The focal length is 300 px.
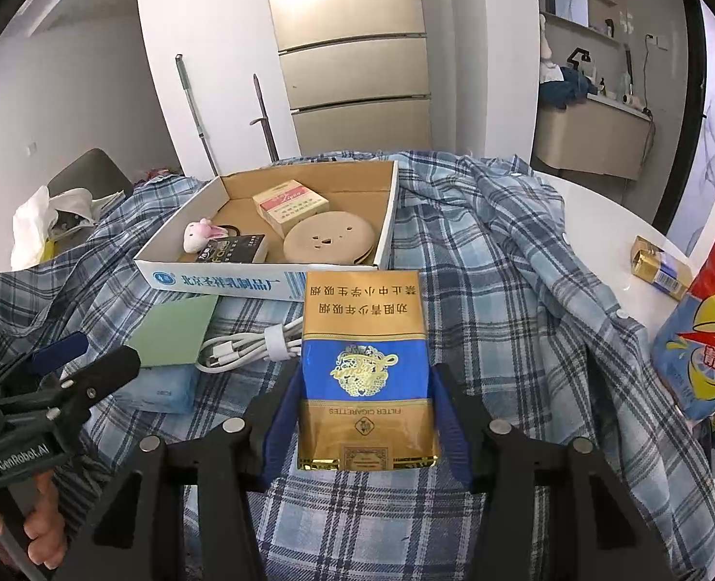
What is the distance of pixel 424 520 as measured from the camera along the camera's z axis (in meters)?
0.112

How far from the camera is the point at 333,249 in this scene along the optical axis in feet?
0.800

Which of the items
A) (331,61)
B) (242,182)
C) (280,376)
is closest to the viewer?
(280,376)

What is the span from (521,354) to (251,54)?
5.660 feet

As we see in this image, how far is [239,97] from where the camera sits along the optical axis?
1296 millimetres

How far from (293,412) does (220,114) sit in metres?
1.811

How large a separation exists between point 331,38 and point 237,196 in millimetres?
833

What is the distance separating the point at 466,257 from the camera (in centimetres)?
24.2

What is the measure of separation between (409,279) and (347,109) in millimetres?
1055

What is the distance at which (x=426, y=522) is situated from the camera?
0.364 ft

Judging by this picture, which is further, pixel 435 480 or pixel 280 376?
pixel 435 480

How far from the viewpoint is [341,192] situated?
34.2 centimetres

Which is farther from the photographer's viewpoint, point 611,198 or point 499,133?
point 611,198

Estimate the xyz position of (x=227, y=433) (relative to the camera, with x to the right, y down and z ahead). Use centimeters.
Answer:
(-3.7, 4.0, 7.1)

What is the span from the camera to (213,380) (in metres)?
0.185

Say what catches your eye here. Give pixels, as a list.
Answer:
- white cable (248,347)
- small gold box (660,267)
- red drink bottle (703,336)

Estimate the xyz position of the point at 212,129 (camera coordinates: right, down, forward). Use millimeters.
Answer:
(-863, -951, 1419)

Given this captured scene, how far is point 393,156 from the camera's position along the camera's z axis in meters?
0.343
